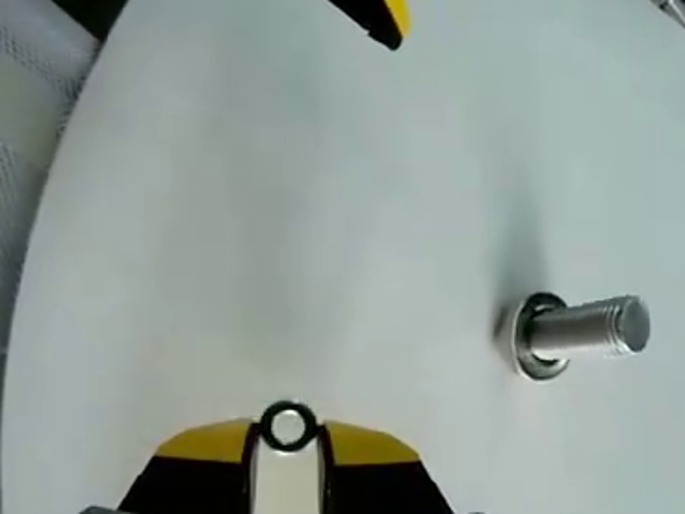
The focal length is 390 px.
Operator: What's the z-distance of the small washer seen at (288,425) from the camera (centimetres)? Format: JSON
Robot: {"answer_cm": 12.5}
Operator: What's the distance from my viewpoint to the table seen at (405,134) (centimetres)? Format: JSON
Robot: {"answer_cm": 16.8}
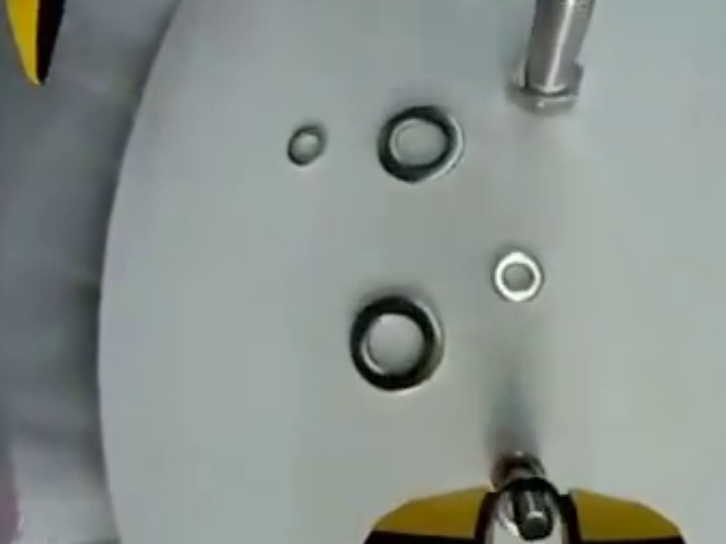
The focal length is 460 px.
Operator: What's the z-distance of the small bolt seen at (532,504) from the camera (centimetres)? Format: JSON
Robot: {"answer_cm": 10.5}
Operator: What's the distance from my viewpoint to point (340,91) (centimetres)? Format: JSON
Robot: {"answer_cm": 20.0}
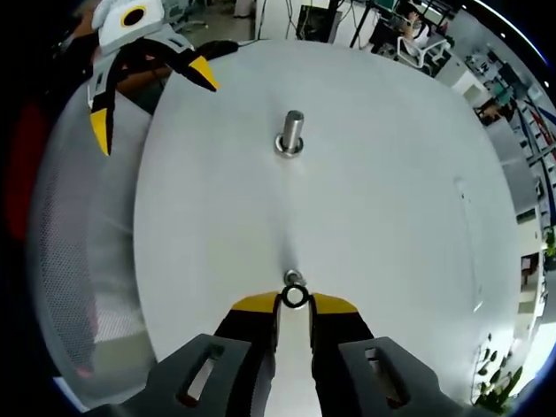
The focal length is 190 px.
Operator: What's the z-distance of point (438,283) from the camera (centimetres)? Format: JSON
Robot: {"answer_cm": 19.5}
Operator: What's the distance from my viewpoint to point (277,172) (centimetres)? Format: JSON
Robot: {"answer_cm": 22.7}
